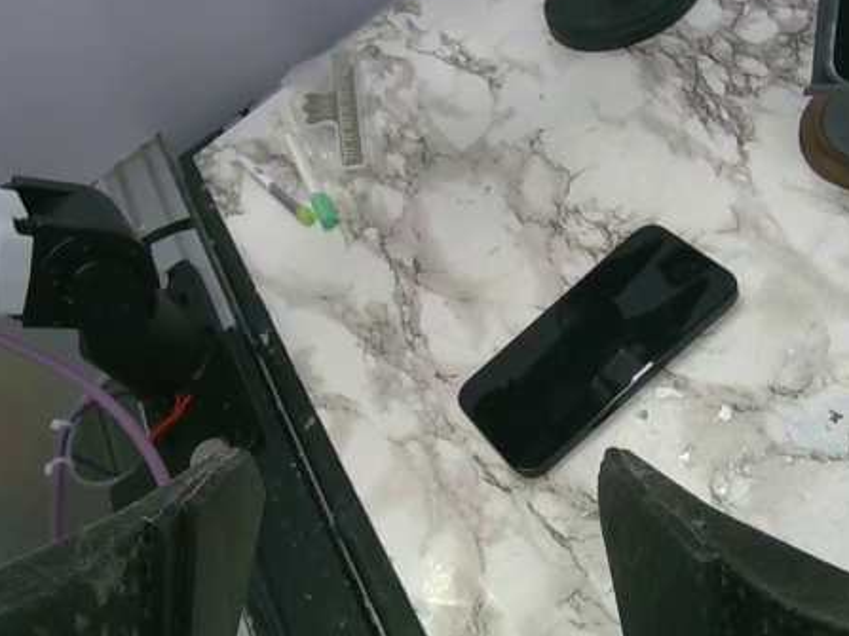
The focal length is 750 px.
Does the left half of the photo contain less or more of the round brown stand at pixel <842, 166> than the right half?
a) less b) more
a
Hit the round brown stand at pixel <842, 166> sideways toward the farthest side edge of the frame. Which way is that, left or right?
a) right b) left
b
